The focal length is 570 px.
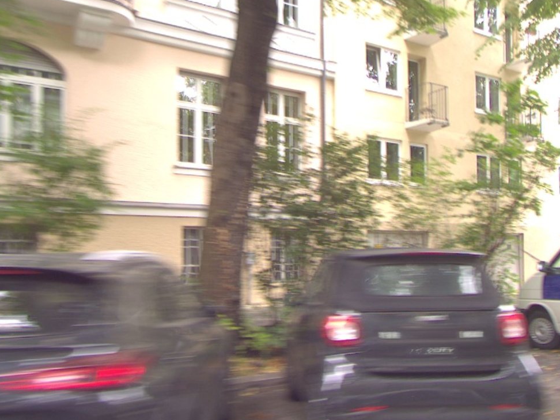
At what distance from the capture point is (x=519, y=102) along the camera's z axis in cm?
1051

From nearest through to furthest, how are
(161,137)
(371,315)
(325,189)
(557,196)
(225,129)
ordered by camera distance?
(371,315) < (225,129) < (325,189) < (161,137) < (557,196)

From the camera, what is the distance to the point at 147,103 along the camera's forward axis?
13.5m

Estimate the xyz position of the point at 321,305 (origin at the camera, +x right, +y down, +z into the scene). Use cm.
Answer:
(31, 70, 436)

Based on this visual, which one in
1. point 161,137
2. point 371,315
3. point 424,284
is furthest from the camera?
point 161,137

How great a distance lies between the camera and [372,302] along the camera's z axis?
4256mm

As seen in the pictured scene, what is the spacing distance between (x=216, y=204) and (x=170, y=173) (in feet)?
21.3

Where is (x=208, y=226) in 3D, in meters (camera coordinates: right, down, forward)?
(-0.99, 0.22, 7.65)

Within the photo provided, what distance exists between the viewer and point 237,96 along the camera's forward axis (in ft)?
24.9

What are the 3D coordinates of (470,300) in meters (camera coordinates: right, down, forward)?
(1.37, 0.63, 4.26)

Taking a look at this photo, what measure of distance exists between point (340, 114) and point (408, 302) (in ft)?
44.3

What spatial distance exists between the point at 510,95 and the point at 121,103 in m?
8.18

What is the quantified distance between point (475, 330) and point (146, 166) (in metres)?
10.4

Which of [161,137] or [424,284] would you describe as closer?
[424,284]

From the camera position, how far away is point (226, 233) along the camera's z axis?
301 inches

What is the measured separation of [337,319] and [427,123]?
15.9m

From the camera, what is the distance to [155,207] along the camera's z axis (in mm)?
13377

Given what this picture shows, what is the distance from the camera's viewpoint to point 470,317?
164 inches

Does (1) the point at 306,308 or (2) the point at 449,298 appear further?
(1) the point at 306,308

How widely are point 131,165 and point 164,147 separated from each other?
3.32 ft

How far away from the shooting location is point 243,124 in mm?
7705

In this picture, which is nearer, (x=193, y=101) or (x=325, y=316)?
(x=325, y=316)

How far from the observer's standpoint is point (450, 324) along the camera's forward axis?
4.03 m
